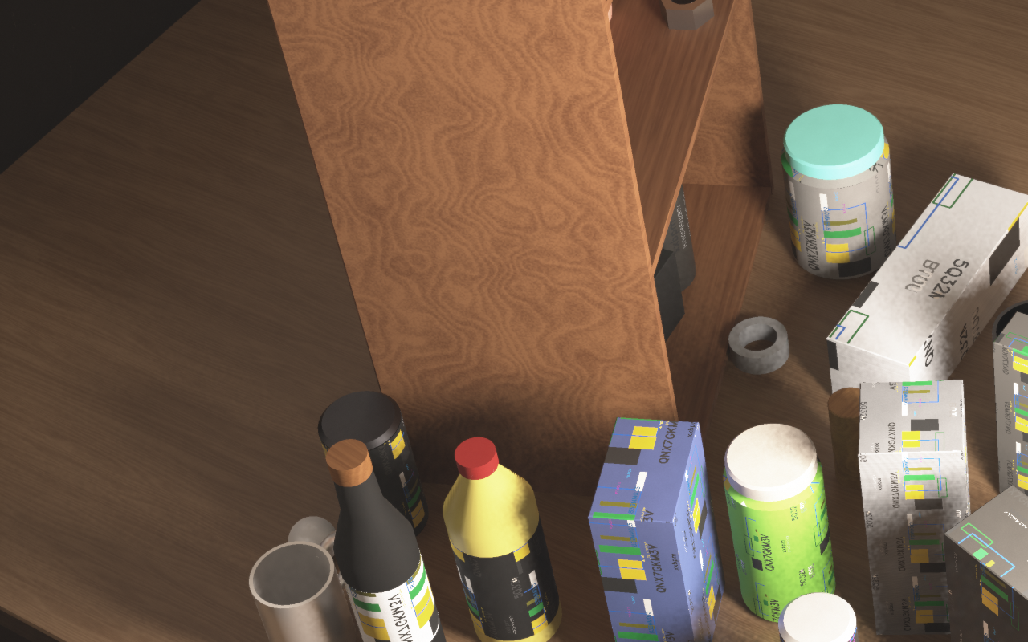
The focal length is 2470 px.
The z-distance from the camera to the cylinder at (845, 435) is 1.89m.
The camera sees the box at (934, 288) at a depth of 1.98m.
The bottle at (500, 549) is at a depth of 1.79m.
